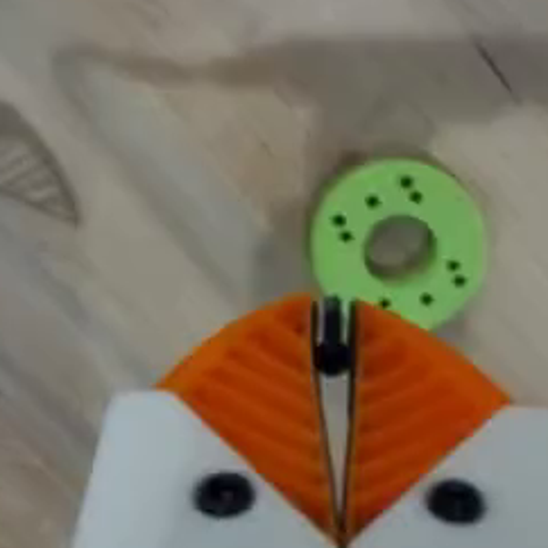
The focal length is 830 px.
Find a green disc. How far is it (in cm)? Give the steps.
Pixel: (395, 241)
Opposite edges: (317, 206), (483, 265)
Size in the image = √((483 - 317)² + (265 - 206)²) = 176 px
Real size ≈ 8.9 cm
Depth = focal length × real size / size in the image = 830 × 8.9 / 176 = 42.0 cm
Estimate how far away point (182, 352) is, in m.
0.440
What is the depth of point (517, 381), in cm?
45.6
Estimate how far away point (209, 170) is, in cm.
41.8
